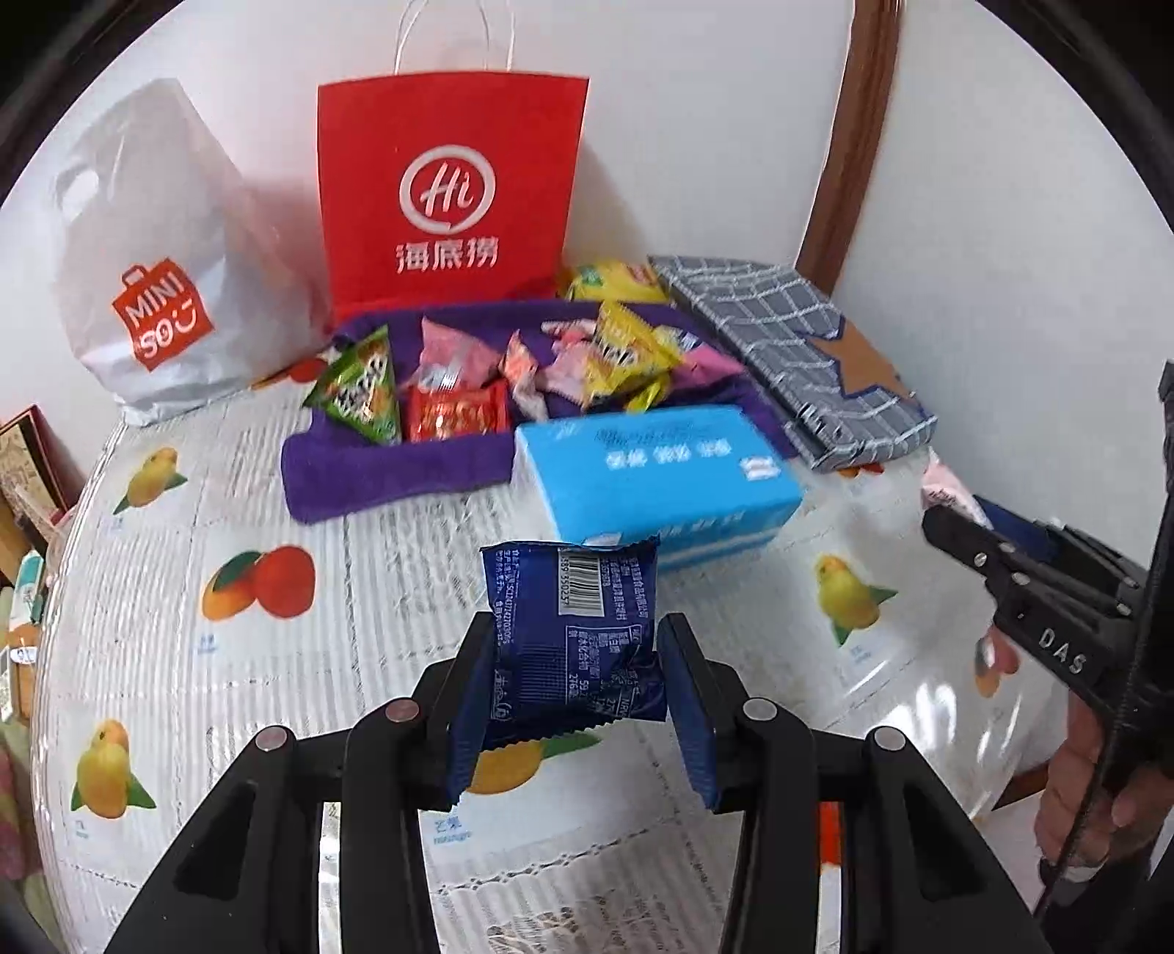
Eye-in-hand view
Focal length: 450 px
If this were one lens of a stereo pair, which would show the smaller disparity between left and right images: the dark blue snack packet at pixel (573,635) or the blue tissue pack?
The blue tissue pack
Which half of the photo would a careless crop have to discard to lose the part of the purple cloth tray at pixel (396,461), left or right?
Left
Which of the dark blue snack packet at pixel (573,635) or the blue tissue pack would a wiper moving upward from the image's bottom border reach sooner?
The dark blue snack packet
